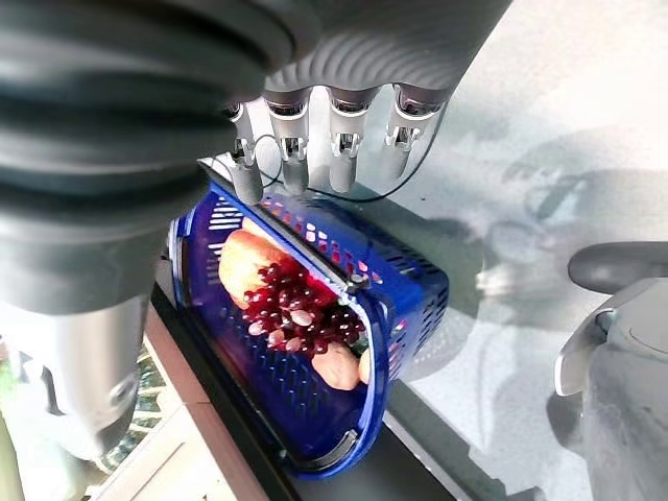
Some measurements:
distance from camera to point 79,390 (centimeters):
6
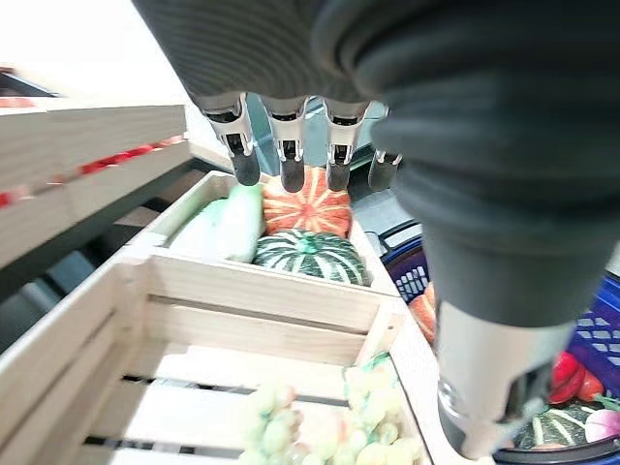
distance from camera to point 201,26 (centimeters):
6
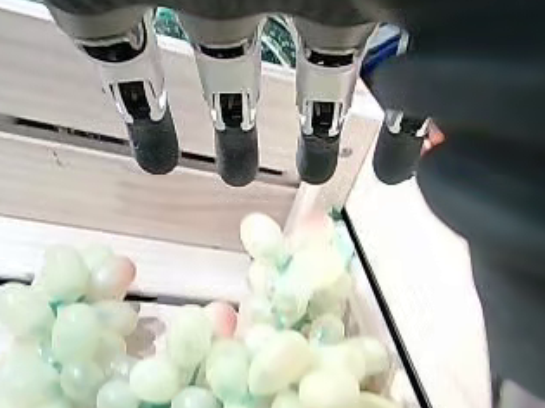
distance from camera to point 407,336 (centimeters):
28
